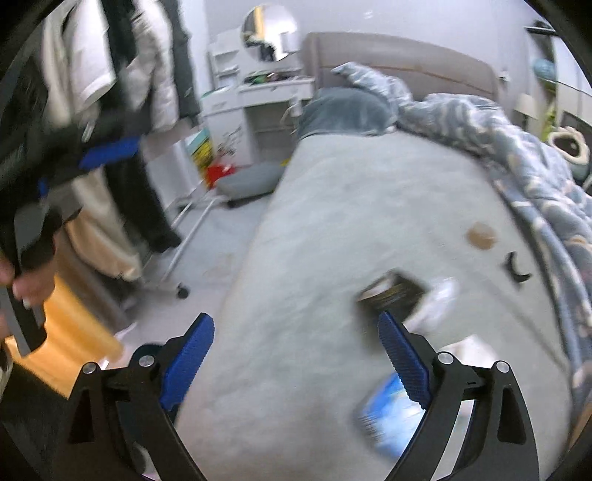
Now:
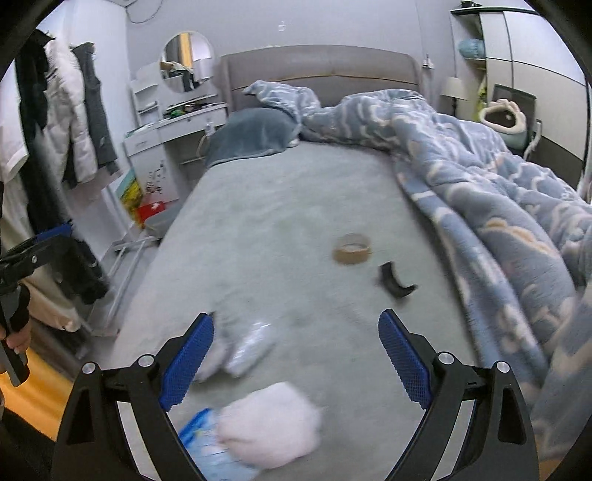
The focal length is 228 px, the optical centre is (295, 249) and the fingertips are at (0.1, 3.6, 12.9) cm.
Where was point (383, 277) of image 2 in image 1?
[508, 263]
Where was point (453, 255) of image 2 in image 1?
[549, 257]
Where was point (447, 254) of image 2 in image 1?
[543, 256]
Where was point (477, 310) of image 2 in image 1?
[564, 302]
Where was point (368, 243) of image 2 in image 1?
[493, 233]
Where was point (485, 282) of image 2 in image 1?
[571, 281]
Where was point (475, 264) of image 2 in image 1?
[564, 267]
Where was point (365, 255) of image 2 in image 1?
[490, 243]
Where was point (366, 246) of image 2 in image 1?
[492, 236]
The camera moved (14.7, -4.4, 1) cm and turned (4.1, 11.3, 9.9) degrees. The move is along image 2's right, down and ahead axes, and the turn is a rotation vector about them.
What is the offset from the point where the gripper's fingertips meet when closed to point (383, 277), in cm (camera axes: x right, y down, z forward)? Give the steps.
Same point in image 1: (508, 263)
Lens distortion: too large to triangulate
Estimated depth ≈ 26.1 cm
Right of the camera ≈ 10.7 cm
Down from the camera ≈ 3.4 cm
From the fingertips = (right, down, depth) − fingertips = (10.7, 3.4, 26.1) − (0.1, 3.6, 12.9) = (10.6, -0.2, 13.2) cm
Would the fingertips close on that exact spot? no
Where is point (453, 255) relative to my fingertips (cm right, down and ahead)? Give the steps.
Same point in image 1: (549, 257)
Lens distortion: too large to triangulate
Estimated depth ≈ 25.1 cm
Right of the camera ≈ 21.1 cm
Down from the camera ≈ 0.8 cm
From the fingertips = (right, down, depth) − fingertips = (21.1, 0.8, 25.1) − (0.1, 3.6, 12.9) = (21.0, -2.8, 12.2) cm
Would the fingertips close on that exact spot? no
